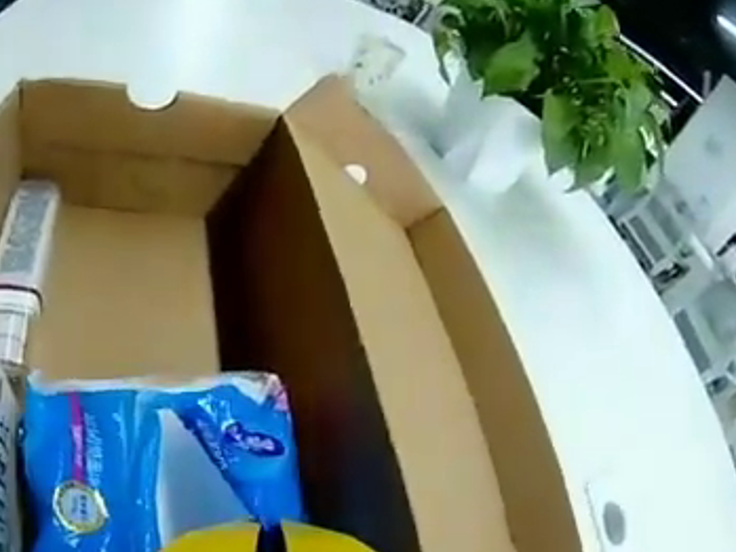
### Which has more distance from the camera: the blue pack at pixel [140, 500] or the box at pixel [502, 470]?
The box is further.

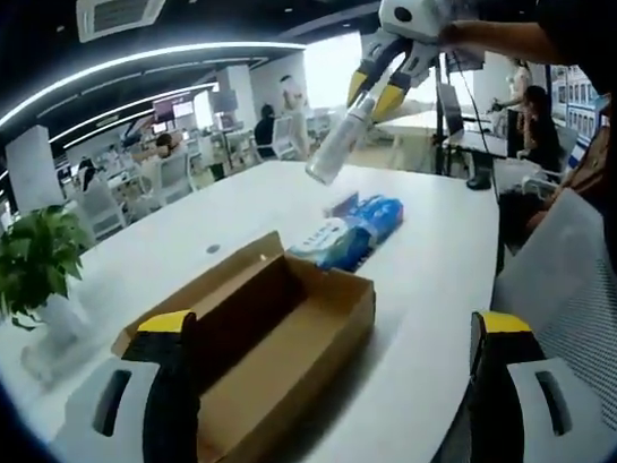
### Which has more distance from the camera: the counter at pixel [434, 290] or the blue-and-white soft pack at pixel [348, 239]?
The blue-and-white soft pack is further.

